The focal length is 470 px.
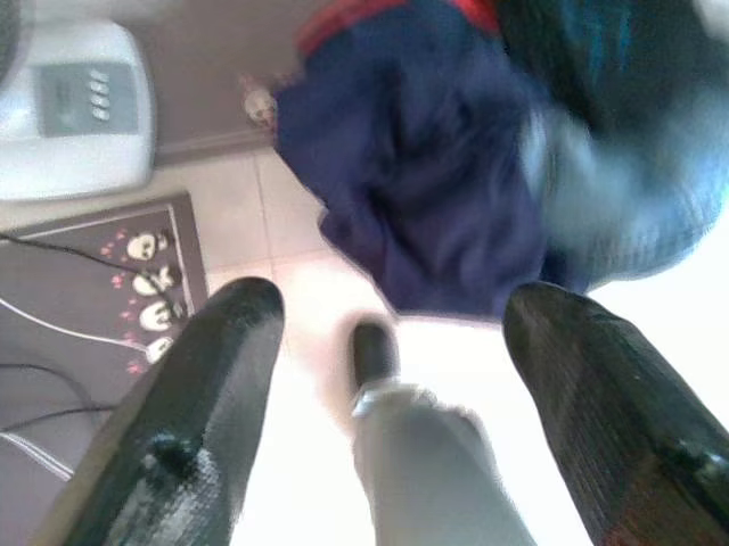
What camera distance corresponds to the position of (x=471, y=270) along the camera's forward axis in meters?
0.335

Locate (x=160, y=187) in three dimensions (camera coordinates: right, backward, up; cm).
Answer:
(-31.2, -67.5, 12.7)

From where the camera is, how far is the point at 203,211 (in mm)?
677

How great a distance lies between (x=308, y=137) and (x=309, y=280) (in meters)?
0.359

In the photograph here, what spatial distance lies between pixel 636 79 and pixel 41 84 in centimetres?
69.8

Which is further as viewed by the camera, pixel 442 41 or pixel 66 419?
pixel 66 419

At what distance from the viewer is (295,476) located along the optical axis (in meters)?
0.659

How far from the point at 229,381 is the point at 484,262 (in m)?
0.287

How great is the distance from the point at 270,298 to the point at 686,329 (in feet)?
2.457

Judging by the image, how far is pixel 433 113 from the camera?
30.3cm

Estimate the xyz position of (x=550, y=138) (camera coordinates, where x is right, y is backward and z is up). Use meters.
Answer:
(0.124, -0.316, 0.093)

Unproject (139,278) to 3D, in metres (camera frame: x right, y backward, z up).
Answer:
(-0.339, -0.669, -0.008)

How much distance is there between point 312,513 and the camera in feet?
2.153

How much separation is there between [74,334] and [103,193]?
0.209m

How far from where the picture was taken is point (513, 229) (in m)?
0.325

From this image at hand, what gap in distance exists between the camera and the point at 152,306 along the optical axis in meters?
0.666

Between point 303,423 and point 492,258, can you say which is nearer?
point 492,258

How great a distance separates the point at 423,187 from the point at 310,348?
1.303ft

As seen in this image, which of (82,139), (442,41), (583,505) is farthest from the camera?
(82,139)

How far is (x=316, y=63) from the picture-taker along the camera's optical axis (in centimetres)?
36.3

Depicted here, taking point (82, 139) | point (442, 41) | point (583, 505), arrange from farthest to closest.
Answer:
point (82, 139) → point (442, 41) → point (583, 505)

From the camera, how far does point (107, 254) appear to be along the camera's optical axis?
669 millimetres

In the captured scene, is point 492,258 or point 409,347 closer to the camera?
point 492,258
